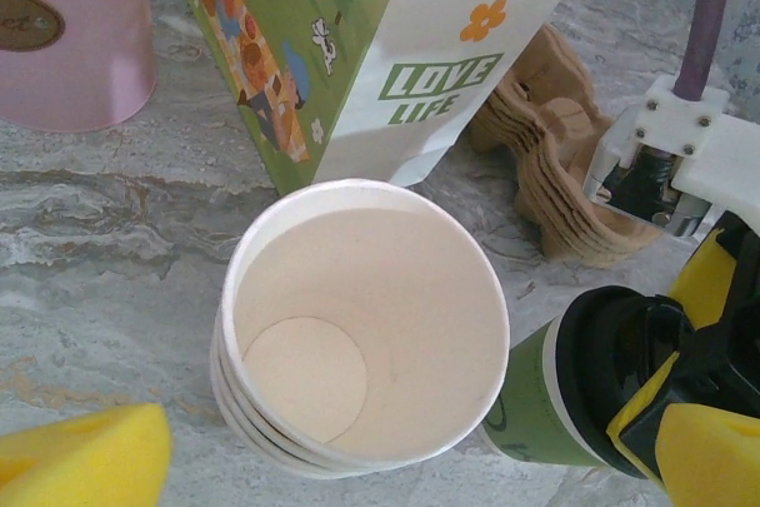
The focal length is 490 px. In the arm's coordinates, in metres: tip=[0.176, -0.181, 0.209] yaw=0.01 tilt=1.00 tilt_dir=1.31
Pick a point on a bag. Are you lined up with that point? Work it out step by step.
Bag: pixel (364, 59)
Spot straight below the gripper: (354, 453)
Error right in the picture ≈ 0.000 m
Error up in the picture ≈ 0.159 m
Picture right, in the arm's axes = (cos(yaw), sin(yaw)) = (cos(0.01), sin(0.01)) = (1.000, 0.010)
Picture up, in the arm's axes = (-sin(yaw), cos(yaw)) = (-0.010, 1.000)
Move = error right × picture right + error up × picture up = 0.000 × (1.000, 0.010) + 0.159 × (-0.010, 1.000) = (-0.002, 0.159) m
New position = tip + move = (0.176, -0.181) + (-0.002, 0.159) = (0.174, -0.022) m
Distance to move = √((-0.002)² + 0.159²) = 0.159 m
Lined up (within 0.02 m)? 0.159 ≥ 0.02, so no
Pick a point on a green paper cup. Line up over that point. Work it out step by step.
Green paper cup: pixel (540, 406)
Spot straight below the gripper: (354, 453)
Error right in the picture ≈ 0.122 m
Error up in the picture ≈ 0.036 m
Picture right, in the arm's axes = (cos(yaw), sin(yaw)) = (cos(0.01), sin(0.01)) = (1.000, 0.010)
Picture up, in the arm's axes = (-sin(yaw), cos(yaw)) = (-0.010, 1.000)
Move = error right × picture right + error up × picture up = 0.122 × (1.000, 0.010) + 0.036 × (-0.010, 1.000) = (0.122, 0.037) m
New position = tip + move = (0.176, -0.181) + (0.122, 0.037) = (0.298, -0.144) m
Distance to move = √(0.122² + 0.037²) = 0.127 m
Already lined up (within 0.02 m)? 0.127 ≥ 0.02, so no
